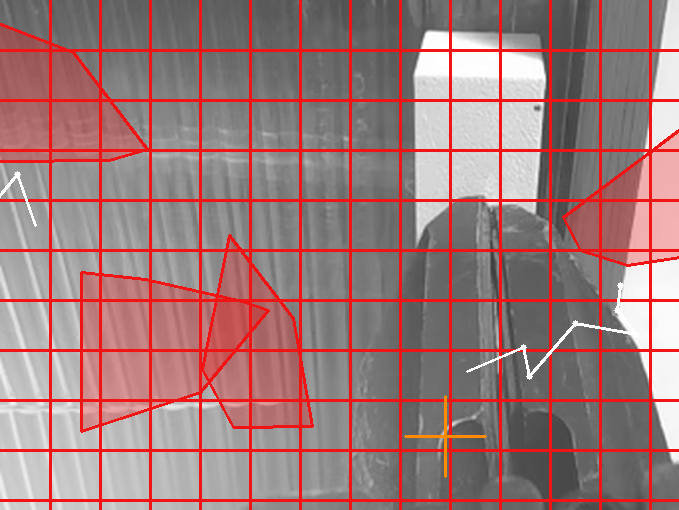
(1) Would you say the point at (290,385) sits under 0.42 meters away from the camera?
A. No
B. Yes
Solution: B. Yes
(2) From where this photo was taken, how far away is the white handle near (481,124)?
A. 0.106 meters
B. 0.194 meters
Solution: A. 0.106 meters
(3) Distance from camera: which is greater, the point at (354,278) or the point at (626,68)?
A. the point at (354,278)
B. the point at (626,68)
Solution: A. the point at (354,278)
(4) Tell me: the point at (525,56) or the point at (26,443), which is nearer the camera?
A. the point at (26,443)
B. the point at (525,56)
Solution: B. the point at (525,56)
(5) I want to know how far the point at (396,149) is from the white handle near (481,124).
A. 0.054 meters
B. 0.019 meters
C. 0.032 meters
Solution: C. 0.032 meters
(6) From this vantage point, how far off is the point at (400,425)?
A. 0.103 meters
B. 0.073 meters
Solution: B. 0.073 meters
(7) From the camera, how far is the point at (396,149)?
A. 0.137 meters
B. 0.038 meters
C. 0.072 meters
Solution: A. 0.137 meters
